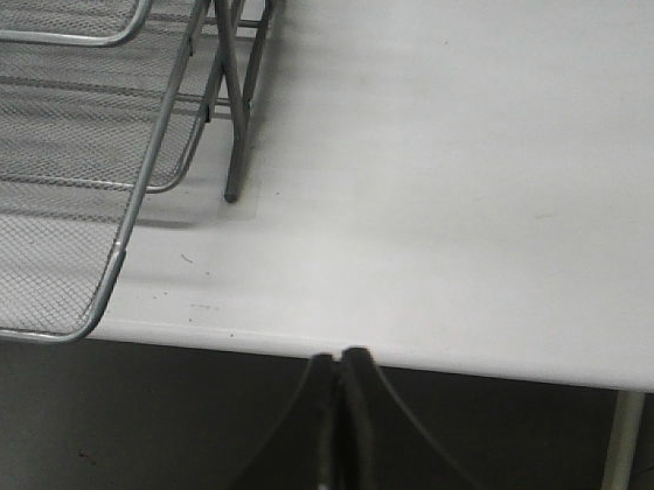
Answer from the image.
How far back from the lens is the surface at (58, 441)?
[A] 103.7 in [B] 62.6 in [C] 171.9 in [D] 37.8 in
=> D
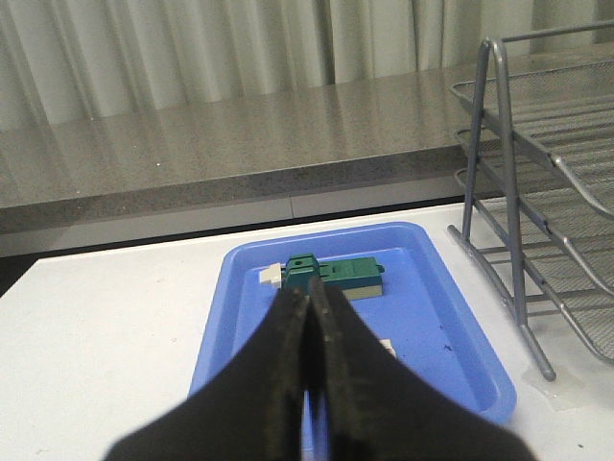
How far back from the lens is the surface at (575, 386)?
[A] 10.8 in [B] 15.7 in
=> B
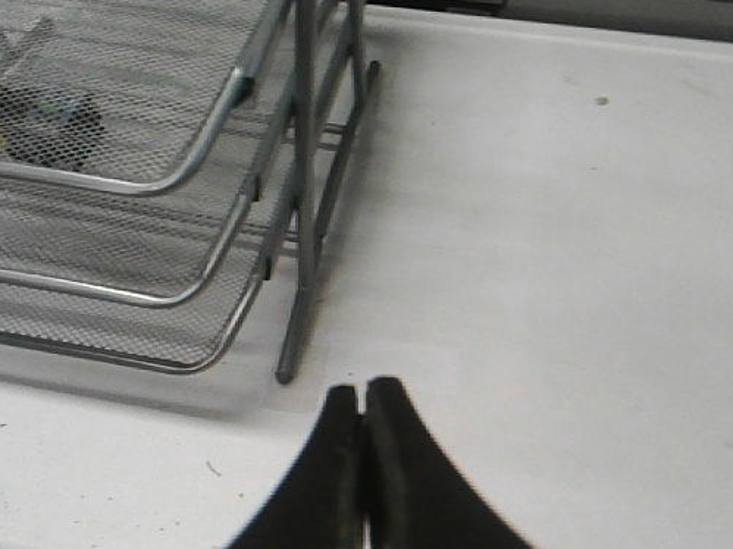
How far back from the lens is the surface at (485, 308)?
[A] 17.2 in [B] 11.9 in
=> A
